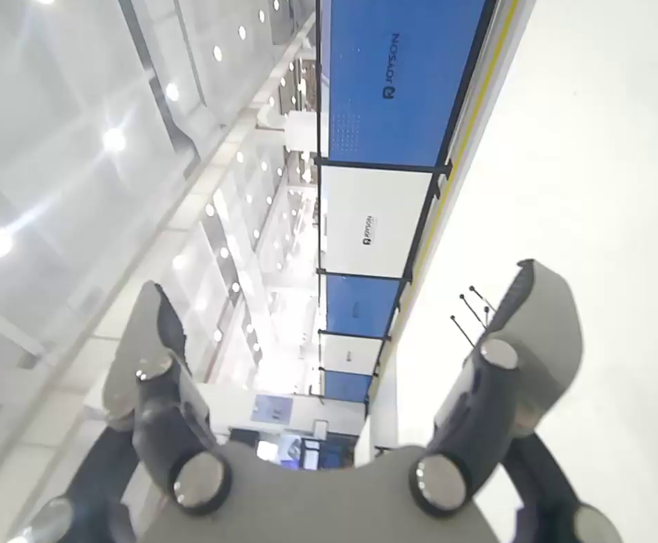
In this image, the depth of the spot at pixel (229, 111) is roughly 470 cm.
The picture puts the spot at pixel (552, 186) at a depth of 26 cm.
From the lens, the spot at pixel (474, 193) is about 45 cm away.
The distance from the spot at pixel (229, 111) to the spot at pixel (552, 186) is 531 cm.
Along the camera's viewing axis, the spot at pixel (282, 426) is 412 cm out.
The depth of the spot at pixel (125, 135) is 334 cm.
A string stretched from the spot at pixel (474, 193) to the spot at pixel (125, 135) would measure 394 cm.
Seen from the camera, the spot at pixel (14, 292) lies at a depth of 274 cm.
